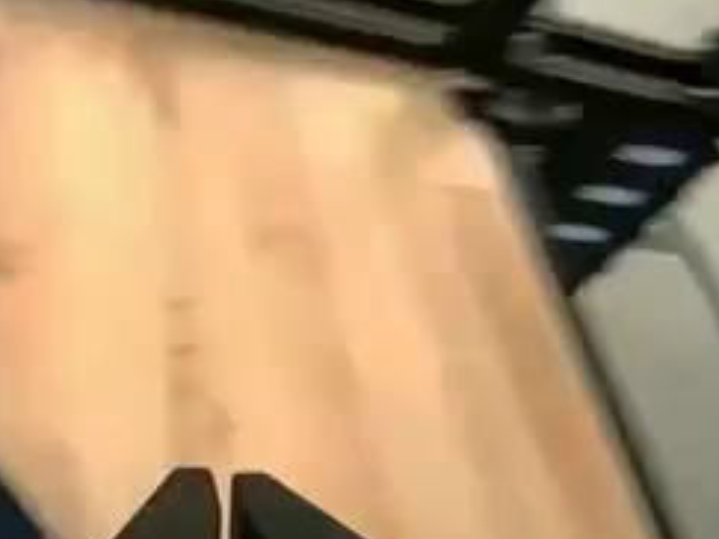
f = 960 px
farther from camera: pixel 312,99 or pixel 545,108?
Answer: pixel 545,108
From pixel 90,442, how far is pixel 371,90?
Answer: approximately 364 mm
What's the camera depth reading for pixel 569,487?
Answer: approximately 509 mm
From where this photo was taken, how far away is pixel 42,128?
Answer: approximately 501 mm
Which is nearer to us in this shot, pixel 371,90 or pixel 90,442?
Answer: pixel 90,442
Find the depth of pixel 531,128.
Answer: approximately 749 mm
